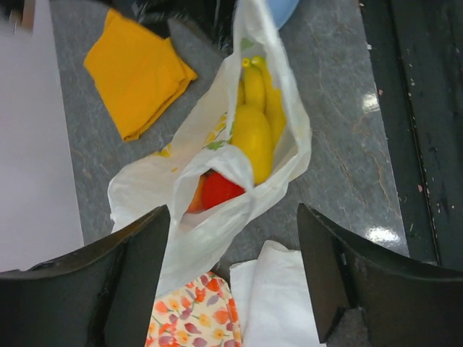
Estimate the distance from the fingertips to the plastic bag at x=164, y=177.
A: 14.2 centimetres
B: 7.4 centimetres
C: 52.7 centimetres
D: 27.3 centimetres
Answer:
D
